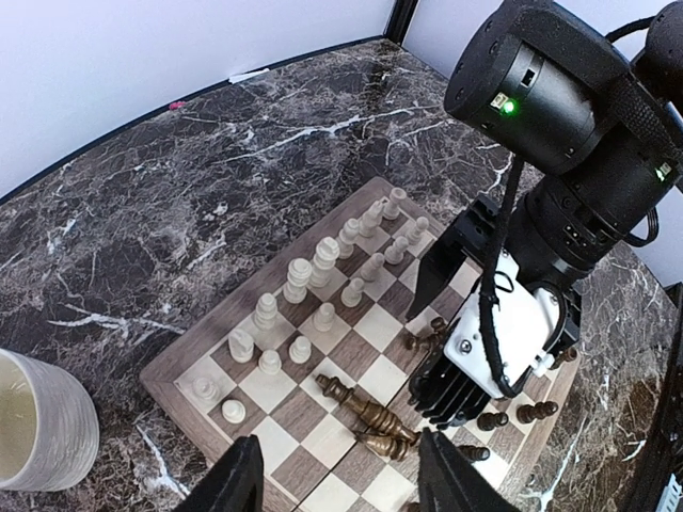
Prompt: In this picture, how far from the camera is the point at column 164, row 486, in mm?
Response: 214

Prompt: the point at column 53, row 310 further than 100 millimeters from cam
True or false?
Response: True.

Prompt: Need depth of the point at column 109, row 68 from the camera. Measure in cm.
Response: 32.1

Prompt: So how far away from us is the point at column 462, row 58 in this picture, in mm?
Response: 158

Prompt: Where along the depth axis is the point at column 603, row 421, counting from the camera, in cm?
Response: 29.9

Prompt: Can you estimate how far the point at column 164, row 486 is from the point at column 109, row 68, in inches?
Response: 16.4

